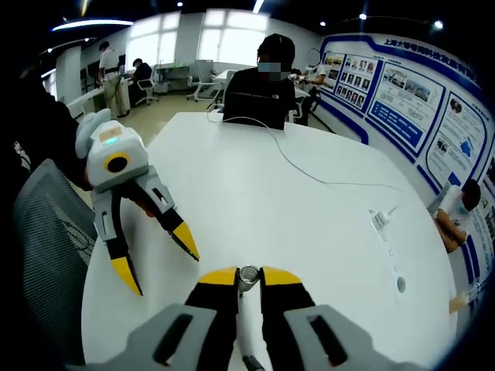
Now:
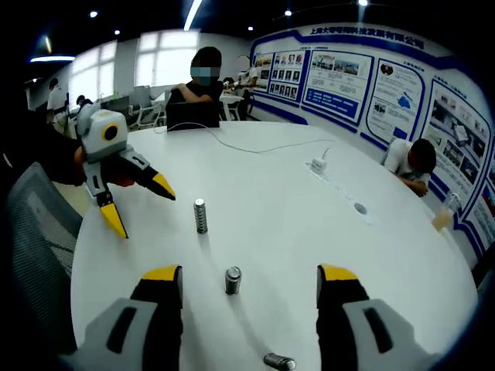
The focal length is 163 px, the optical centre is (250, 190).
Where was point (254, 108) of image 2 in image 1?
[319, 107]
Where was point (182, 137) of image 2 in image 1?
[238, 131]
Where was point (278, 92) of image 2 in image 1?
[345, 96]
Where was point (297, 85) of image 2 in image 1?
[365, 94]
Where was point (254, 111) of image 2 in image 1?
[318, 110]
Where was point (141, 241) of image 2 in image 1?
[161, 284]
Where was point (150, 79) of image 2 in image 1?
[214, 54]
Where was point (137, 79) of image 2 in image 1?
[200, 52]
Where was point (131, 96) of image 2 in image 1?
[192, 67]
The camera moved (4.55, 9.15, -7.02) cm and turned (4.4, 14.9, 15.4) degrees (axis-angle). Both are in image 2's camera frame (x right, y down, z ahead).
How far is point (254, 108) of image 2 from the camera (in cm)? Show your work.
Same point in image 1: (319, 107)
Lens distortion: too large to triangulate
Estimated depth ≈ 393.0 cm
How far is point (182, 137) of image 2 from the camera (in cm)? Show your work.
Same point in image 1: (238, 131)
Lens distortion: too large to triangulate
Estimated depth ≈ 53.4 cm
